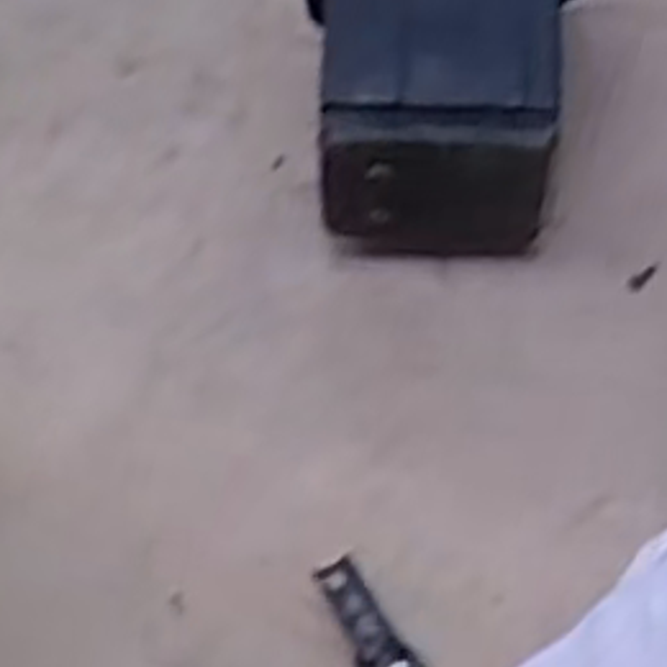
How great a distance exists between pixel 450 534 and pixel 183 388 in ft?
0.813

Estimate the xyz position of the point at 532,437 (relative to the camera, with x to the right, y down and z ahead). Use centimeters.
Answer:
(15.5, 8.2, 116.7)

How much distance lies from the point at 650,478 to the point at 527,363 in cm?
15.5

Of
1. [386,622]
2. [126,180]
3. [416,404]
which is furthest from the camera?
[126,180]

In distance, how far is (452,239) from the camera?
1.305 m

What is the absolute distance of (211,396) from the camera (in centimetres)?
117.2

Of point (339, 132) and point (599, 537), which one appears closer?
point (599, 537)

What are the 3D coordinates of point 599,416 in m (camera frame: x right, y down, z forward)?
(0.209, 0.066, 1.181)

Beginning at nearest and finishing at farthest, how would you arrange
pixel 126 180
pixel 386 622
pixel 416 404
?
pixel 386 622
pixel 416 404
pixel 126 180

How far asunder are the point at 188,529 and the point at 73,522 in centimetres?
8.7

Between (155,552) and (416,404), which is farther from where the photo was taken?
(416,404)

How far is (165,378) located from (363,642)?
0.292 metres

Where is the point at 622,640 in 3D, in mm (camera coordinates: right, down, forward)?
(200, 213, 1027)

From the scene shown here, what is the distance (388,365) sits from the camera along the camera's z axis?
123.1cm

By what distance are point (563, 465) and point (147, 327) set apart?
359 millimetres

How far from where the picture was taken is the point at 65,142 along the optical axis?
143.2 cm

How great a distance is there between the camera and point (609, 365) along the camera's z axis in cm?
122.7

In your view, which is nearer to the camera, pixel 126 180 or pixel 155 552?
pixel 155 552

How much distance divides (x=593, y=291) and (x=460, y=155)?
0.190 m

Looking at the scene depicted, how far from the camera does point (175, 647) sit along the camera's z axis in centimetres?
102.7

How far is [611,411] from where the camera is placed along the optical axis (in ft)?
3.885

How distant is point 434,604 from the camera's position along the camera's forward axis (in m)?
1.040

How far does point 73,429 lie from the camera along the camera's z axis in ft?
3.760
